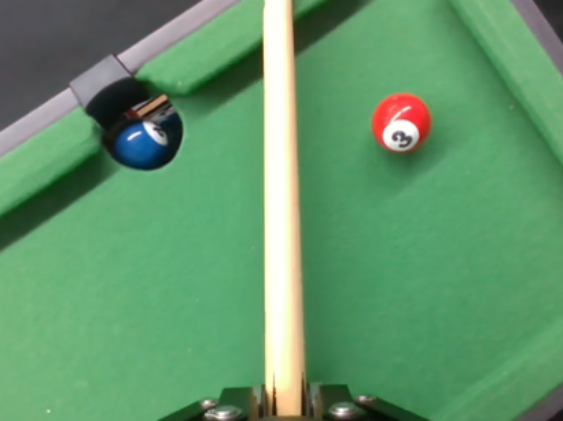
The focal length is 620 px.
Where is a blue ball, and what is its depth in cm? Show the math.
Position in the image: (147, 146)
Endpoints: (120, 134), (170, 159)
Apparent span = √((170 - 120)² + (159 - 134)²) = 56 px
Physical span ≈ 2.5 cm
Distance from the camera = focal length · physical span / apparent span = 620 · 2.5 / 56 = 27.7 cm
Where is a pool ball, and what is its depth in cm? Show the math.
Position in the image: (400, 118)
Endpoints: (372, 122), (430, 122)
Apparent span = 430 - 372 = 58 px
Physical span ≈ 2.4 cm
Distance from the camera = focal length · physical span / apparent span = 620 · 2.4 / 58 = 25.7 cm
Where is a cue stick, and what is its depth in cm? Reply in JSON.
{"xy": [284, 320], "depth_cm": 19.8}
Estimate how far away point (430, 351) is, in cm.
28.0
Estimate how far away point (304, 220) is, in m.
0.282
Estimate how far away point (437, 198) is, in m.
0.284
